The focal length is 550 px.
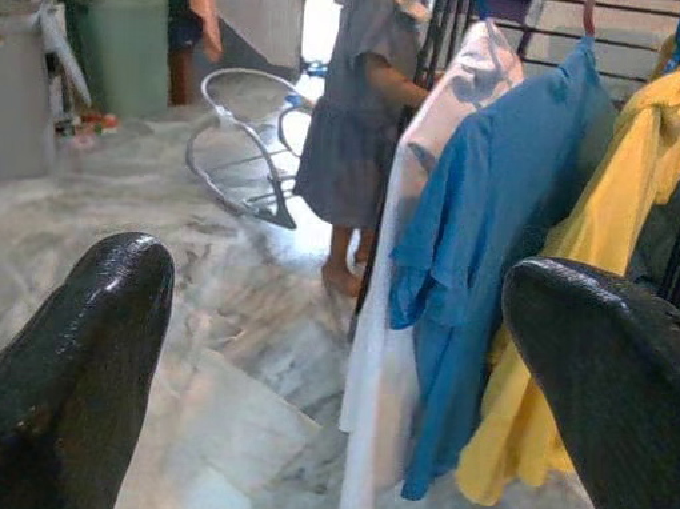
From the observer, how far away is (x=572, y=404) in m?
0.086

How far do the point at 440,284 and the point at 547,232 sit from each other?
15.6 centimetres

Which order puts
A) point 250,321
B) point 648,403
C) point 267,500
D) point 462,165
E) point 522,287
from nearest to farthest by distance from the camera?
point 648,403 < point 522,287 < point 462,165 < point 267,500 < point 250,321

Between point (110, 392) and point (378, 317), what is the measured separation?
19.90 inches

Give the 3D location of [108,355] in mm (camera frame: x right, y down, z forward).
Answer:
(-30, 13, 71)

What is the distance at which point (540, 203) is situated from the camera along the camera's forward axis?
586 millimetres

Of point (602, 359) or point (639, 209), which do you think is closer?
point (602, 359)

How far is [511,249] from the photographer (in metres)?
0.586

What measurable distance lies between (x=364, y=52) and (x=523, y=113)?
1.905ft

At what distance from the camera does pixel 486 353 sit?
64.0cm

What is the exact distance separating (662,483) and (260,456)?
0.988m

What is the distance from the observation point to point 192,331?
4.059 feet

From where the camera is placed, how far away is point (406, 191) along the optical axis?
0.526 meters

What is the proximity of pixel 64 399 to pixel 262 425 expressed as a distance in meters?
1.031

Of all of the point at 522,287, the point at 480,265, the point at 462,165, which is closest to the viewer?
the point at 522,287

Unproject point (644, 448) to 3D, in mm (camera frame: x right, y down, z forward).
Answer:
(38, 24, 70)

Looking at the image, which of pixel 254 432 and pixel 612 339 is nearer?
pixel 612 339

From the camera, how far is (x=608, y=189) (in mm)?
517

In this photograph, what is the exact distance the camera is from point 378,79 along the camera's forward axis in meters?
1.027

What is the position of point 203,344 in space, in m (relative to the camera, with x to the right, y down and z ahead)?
(-0.304, 0.200, 1.207)

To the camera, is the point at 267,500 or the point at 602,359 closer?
the point at 602,359

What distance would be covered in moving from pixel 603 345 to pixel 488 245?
0.494 meters

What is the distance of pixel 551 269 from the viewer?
9.3 centimetres
